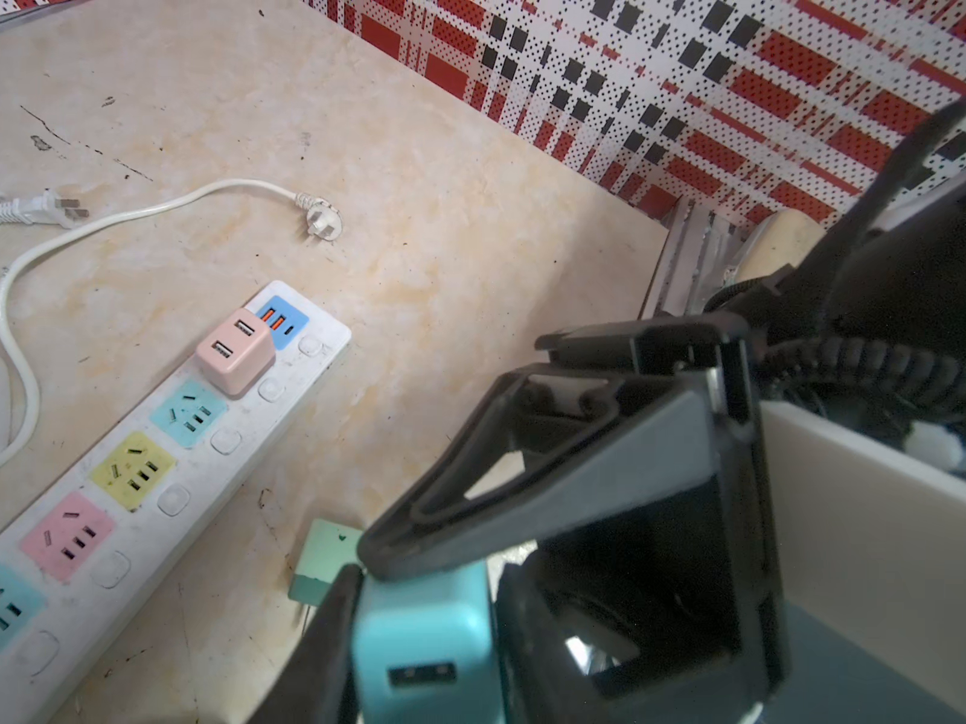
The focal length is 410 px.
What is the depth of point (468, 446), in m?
0.114
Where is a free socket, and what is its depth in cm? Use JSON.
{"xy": [133, 470], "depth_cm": 24.7}
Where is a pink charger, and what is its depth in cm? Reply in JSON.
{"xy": [234, 350], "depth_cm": 24.5}
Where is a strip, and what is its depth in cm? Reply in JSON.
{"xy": [194, 502], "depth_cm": 24.7}
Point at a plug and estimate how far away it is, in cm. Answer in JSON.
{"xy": [420, 652], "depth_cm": 7.1}
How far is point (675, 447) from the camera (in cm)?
9.0
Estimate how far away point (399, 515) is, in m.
0.096
